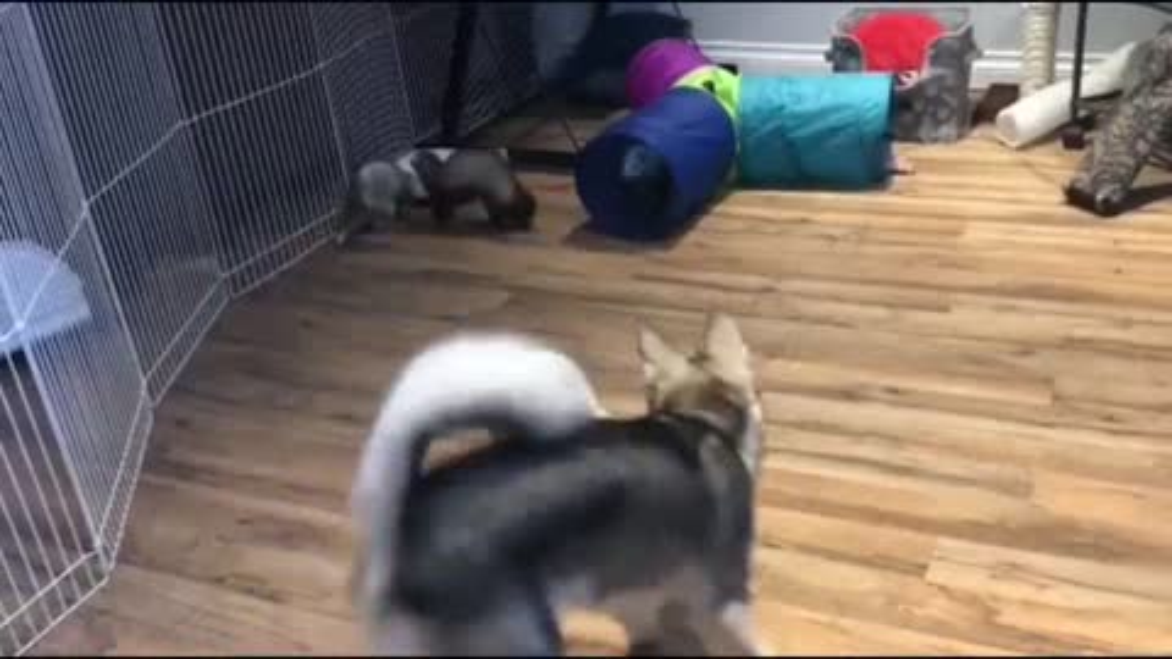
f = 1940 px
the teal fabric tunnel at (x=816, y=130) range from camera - 431.2 cm
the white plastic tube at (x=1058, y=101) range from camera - 450.2 cm
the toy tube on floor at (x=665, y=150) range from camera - 408.2 cm
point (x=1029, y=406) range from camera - 345.5 cm
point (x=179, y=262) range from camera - 392.5 cm
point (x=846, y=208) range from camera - 420.7 cm
